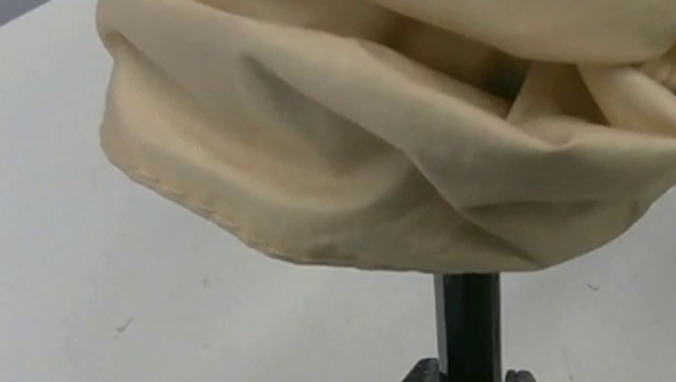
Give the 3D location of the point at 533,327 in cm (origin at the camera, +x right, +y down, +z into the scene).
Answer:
(11.6, 8.1, 45.8)

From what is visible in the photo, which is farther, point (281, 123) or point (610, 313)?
point (610, 313)

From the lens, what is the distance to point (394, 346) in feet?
1.463

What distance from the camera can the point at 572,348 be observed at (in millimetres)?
452

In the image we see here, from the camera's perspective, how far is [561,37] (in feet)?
0.244

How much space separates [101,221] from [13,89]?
4.31 inches

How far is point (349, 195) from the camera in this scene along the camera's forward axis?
8.4 centimetres

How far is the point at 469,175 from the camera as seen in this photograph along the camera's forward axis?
7.8 centimetres

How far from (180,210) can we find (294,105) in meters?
0.417

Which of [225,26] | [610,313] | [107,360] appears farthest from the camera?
[610,313]

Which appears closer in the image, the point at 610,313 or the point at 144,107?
the point at 144,107

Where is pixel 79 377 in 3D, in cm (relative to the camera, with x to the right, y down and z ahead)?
(-12.8, 9.5, 42.5)

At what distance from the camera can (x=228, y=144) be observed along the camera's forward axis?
90mm

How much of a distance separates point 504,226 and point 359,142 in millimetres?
18

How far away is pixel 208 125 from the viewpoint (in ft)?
0.297

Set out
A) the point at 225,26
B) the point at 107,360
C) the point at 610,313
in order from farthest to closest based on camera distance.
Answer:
the point at 610,313 > the point at 107,360 > the point at 225,26

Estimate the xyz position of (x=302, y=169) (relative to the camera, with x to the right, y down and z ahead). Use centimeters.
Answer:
(-0.3, -0.2, 8.7)

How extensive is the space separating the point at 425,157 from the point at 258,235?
0.92 inches

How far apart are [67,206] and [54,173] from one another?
2.4 cm

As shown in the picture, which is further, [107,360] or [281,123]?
[107,360]

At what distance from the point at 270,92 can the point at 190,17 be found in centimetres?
1.1

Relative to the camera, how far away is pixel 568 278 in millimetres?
481

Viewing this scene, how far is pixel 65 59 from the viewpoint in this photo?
0.551m
